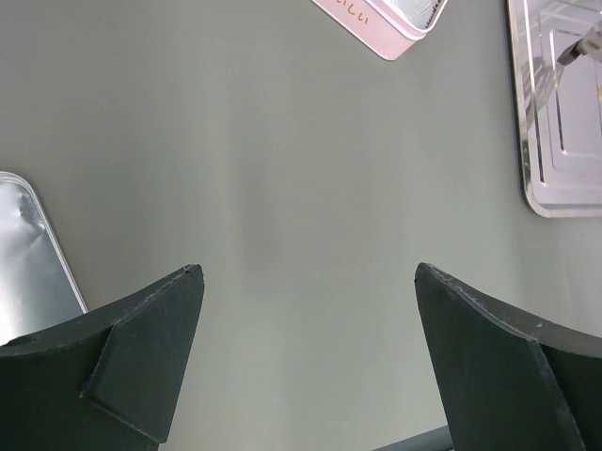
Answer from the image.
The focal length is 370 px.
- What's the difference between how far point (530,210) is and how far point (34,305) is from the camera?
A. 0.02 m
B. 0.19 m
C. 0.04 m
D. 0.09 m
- B. 0.19 m
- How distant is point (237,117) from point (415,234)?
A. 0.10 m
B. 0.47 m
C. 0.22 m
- C. 0.22 m
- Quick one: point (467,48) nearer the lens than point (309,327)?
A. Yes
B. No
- B. No
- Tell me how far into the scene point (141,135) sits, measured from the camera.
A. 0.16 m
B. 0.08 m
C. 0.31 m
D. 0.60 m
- C. 0.31 m
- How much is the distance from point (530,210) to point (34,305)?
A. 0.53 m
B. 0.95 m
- A. 0.53 m
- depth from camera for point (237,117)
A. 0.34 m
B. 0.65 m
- A. 0.34 m
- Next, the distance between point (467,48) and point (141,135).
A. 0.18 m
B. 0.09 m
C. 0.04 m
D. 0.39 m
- D. 0.39 m
